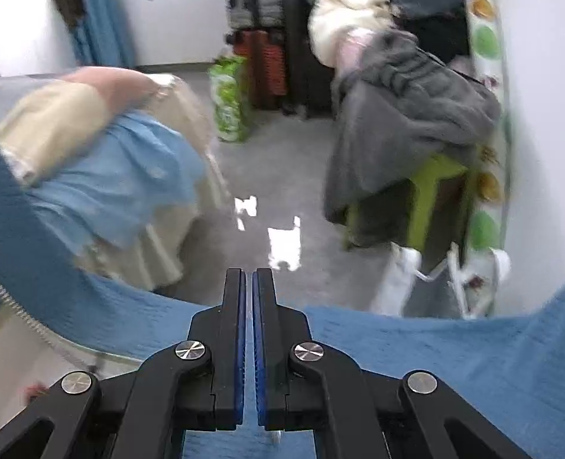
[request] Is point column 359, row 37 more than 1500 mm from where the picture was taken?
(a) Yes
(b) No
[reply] b
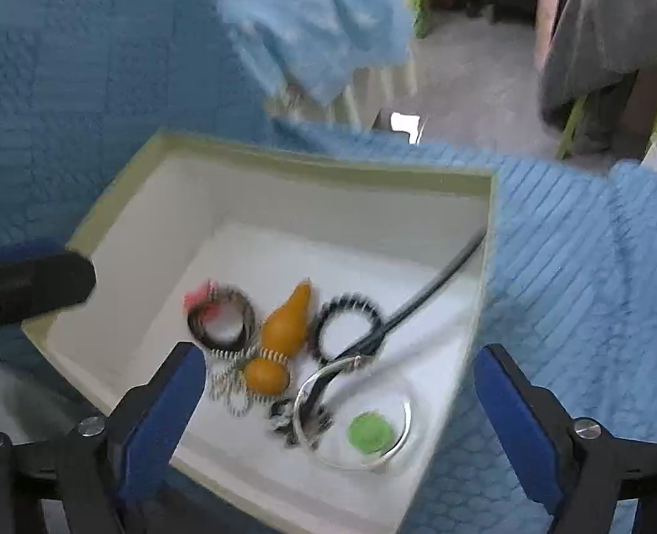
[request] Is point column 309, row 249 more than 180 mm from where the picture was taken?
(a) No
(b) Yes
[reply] b
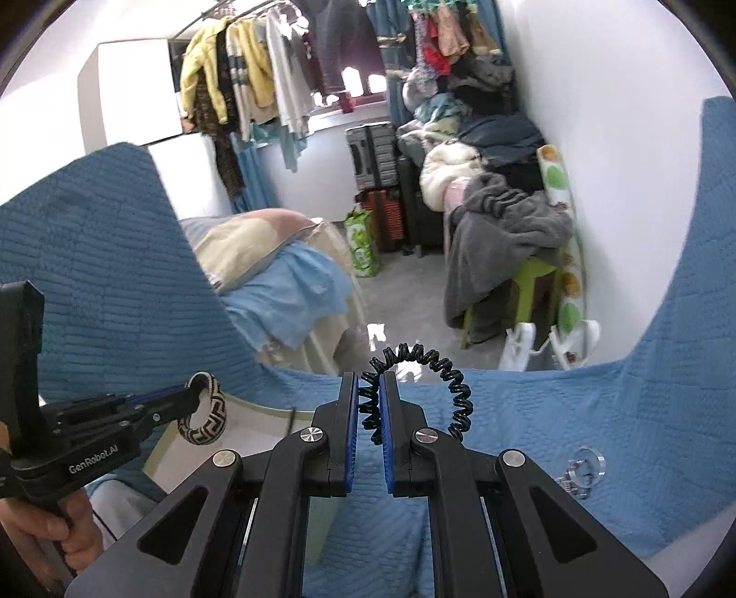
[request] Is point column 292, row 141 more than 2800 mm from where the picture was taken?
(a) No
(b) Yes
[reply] a
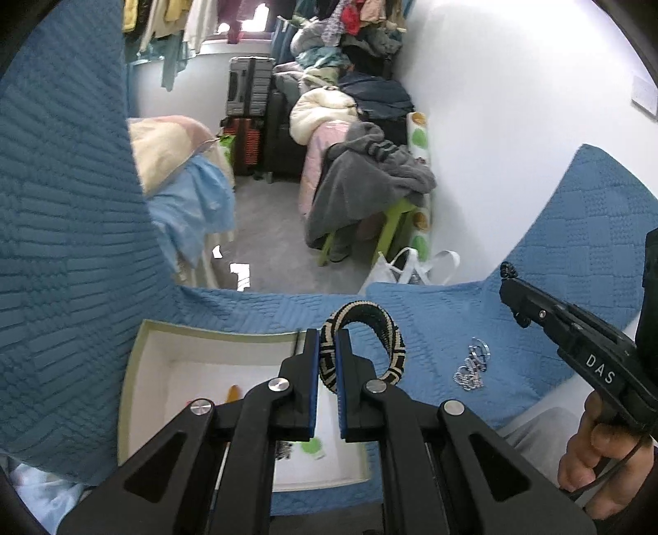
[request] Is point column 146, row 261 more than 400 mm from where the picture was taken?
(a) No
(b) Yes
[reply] a
